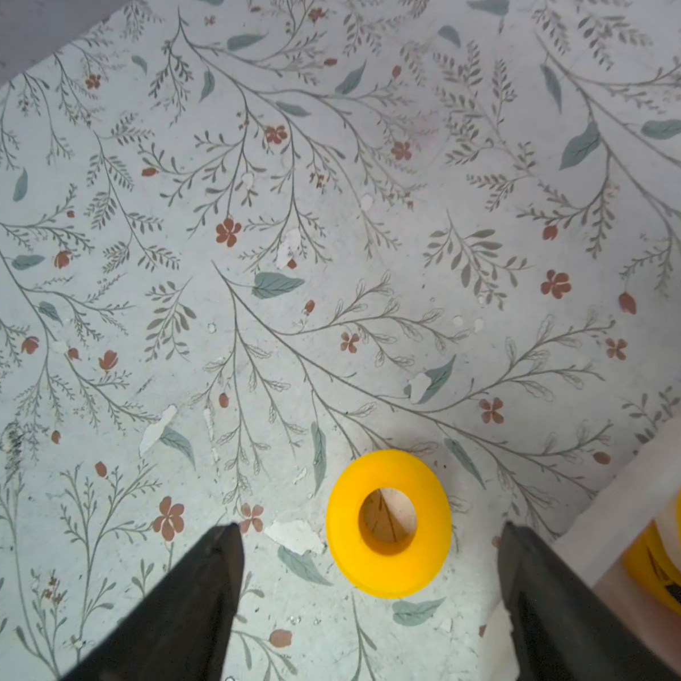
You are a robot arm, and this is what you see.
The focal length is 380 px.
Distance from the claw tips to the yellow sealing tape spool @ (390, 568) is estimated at 3.6in.
